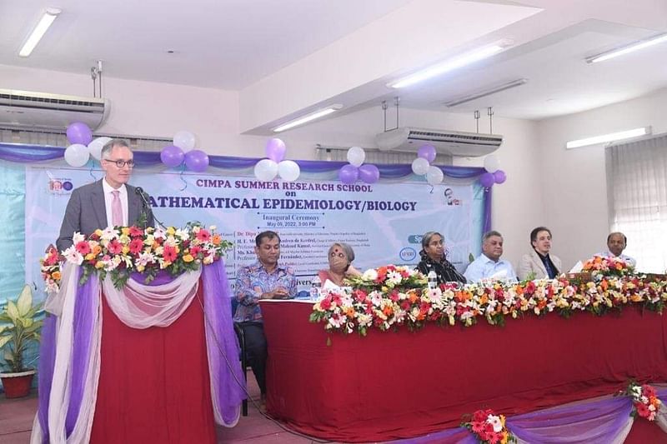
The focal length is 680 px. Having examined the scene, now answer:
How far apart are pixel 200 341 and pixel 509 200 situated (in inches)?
272

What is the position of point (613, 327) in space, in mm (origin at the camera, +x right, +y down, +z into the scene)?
(2303, 872, 5562)

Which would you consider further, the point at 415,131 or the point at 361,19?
the point at 415,131

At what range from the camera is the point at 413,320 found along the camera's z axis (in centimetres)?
435

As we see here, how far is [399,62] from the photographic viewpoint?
5.67 meters

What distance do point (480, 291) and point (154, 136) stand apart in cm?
426

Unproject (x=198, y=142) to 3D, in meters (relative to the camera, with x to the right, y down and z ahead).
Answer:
(-1.53, -0.90, 7.70)

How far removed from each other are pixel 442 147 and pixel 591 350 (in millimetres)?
3777

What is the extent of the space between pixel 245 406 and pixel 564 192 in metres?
6.57

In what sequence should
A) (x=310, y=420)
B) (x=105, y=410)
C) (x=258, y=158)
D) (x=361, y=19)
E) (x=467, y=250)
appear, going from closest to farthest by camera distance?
(x=105, y=410), (x=310, y=420), (x=361, y=19), (x=258, y=158), (x=467, y=250)

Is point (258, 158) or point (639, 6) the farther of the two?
point (258, 158)

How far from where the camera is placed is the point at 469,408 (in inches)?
183

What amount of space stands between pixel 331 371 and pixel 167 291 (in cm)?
113

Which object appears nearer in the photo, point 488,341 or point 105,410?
point 105,410

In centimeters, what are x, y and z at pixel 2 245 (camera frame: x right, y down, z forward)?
(-306, 22, 625)

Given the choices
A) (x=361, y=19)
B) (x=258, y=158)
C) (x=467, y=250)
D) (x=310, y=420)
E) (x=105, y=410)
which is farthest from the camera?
(x=467, y=250)

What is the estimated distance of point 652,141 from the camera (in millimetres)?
8539

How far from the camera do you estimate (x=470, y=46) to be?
5.23 meters

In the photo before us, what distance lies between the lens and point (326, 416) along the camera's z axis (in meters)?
4.18

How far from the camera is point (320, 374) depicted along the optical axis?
421 cm

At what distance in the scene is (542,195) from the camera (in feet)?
33.4

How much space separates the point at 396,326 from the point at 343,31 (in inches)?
118

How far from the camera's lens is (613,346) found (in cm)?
556
